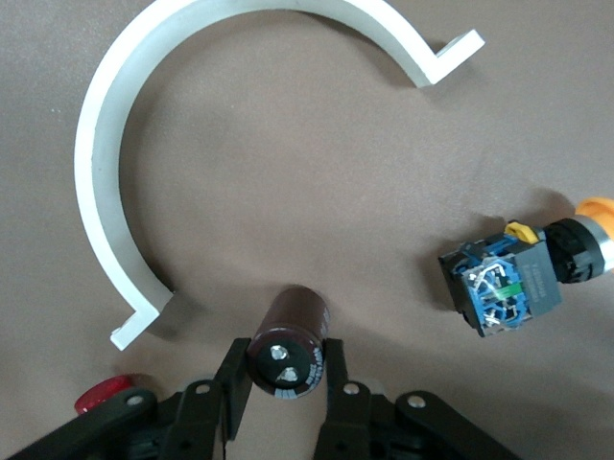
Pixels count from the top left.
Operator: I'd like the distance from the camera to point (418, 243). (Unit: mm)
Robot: Approx. 185 millimetres.
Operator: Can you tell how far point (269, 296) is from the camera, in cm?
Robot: Approx. 18.5 centimetres.
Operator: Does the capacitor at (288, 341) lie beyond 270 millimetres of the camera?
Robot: No.
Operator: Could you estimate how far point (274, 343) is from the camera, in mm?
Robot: Approx. 134 millimetres.
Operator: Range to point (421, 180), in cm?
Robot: Approx. 17.9 centimetres.
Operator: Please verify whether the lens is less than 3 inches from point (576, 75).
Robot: No.
